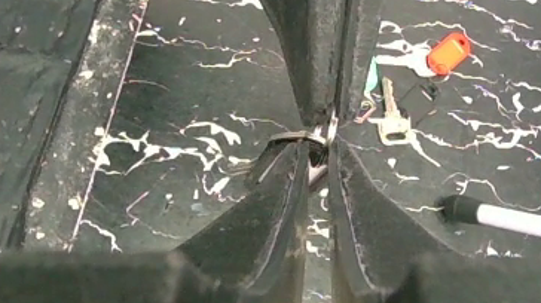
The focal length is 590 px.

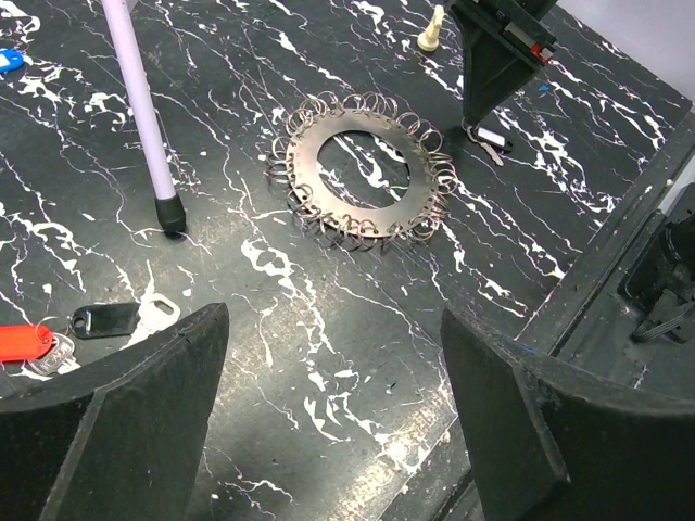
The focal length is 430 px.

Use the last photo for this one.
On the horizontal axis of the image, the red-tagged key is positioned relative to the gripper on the left.
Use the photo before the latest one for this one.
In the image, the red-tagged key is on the right.
